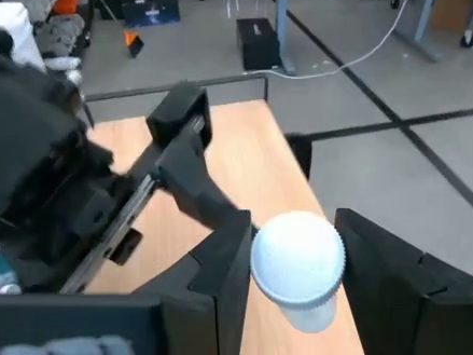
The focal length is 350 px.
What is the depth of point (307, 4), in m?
3.70
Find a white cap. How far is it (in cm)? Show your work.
Position in the image: (297, 250)
Edge pixels: (285, 311), (308, 212)
Apparent size = √((308 - 285)² + (311 - 212)²) = 102 px
True size ≈ 2.6 cm
Distance = focal length × true size / apparent size = 350 × 2.6 / 102 = 8.9 cm
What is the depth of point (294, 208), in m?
0.29
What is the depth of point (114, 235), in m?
0.18
